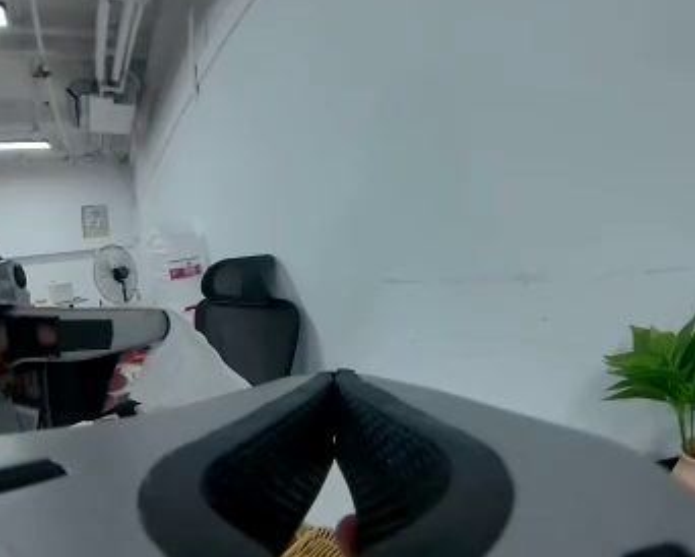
Any idea how far pixel (578, 377) is from pixel (141, 80), in centimetres? -> A straight line from pixel (578, 377) to pixel (141, 80) would be 371.2cm long.
Tell me the distance from the viewpoint to pixel (141, 80). (Unit: centimetres) -> Pixel (141, 80) sits 230.1cm from the camera.
Can you tell how far pixel (578, 377) is from the camera, in centimetres? -> From where the picture was taken, pixel (578, 377) is about 40.4cm away.
